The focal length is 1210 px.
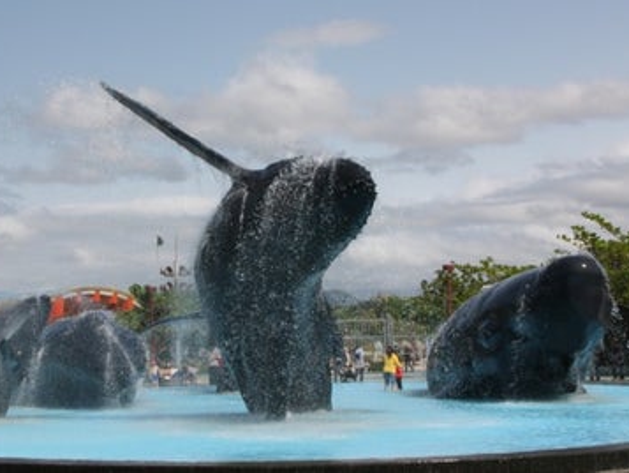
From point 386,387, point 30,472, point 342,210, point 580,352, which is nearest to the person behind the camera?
point 30,472

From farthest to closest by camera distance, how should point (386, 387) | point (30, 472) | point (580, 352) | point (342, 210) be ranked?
1. point (386, 387)
2. point (580, 352)
3. point (342, 210)
4. point (30, 472)

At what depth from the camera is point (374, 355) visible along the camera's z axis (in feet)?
189

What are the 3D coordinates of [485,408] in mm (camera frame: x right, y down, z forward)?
(2994, 3012, 21372)

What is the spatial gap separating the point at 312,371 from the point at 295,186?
3.10 meters

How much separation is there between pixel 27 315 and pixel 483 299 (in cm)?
870

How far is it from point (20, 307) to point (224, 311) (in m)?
6.36

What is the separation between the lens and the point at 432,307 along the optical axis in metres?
76.0

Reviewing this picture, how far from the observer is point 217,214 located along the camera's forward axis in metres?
17.8

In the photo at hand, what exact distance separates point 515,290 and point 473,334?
1276 millimetres

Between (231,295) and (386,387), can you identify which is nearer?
(231,295)

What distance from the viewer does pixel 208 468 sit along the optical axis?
460 inches

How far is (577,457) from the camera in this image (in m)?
12.3

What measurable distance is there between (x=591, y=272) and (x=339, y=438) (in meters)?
7.84

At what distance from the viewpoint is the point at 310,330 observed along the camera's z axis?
59.2 ft

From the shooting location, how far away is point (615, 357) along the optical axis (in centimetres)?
3868

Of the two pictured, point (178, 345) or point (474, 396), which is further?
point (178, 345)

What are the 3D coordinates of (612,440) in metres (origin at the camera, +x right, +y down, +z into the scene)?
(3.70, 2.53, 15.22)

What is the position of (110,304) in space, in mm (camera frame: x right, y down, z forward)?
(-8997, 2986, 53209)

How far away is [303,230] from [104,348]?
9.16 meters

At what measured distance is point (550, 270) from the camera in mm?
21828

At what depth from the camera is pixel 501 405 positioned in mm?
22055

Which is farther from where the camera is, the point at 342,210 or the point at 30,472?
the point at 342,210
